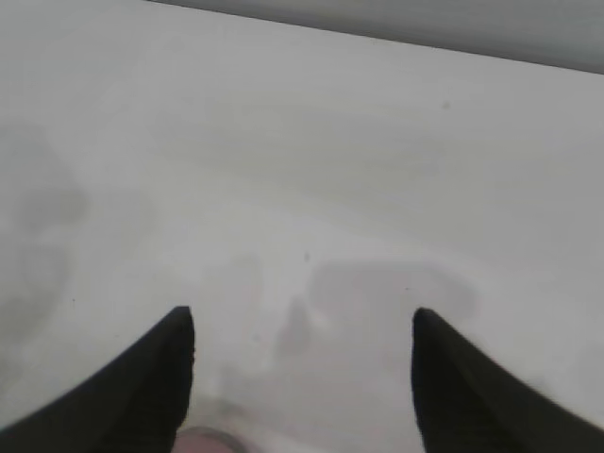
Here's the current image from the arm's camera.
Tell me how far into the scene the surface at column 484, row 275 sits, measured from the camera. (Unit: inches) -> 11
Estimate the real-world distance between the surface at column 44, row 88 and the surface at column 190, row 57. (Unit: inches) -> 4
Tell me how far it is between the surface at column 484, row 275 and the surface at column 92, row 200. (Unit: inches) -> 10
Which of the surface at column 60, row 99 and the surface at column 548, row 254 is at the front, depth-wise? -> surface at column 548, row 254
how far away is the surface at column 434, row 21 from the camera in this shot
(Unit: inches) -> 14
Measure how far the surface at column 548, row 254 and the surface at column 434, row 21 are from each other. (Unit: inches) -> 7
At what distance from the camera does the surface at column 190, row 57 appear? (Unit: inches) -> 14
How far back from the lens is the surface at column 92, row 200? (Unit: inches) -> 13
